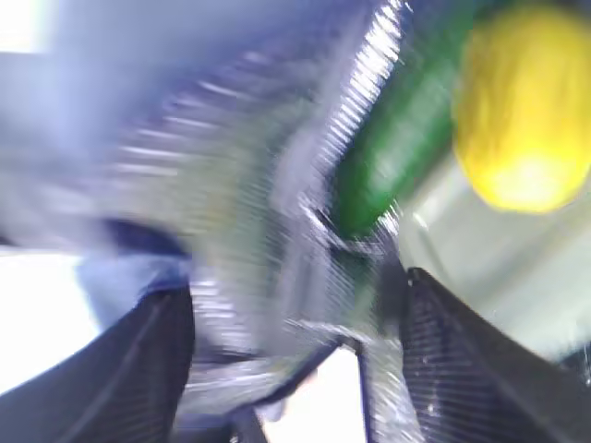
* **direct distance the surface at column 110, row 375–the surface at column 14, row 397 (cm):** 1.3
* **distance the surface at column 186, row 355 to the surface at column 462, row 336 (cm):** 6.5
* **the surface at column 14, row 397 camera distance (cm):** 6.7
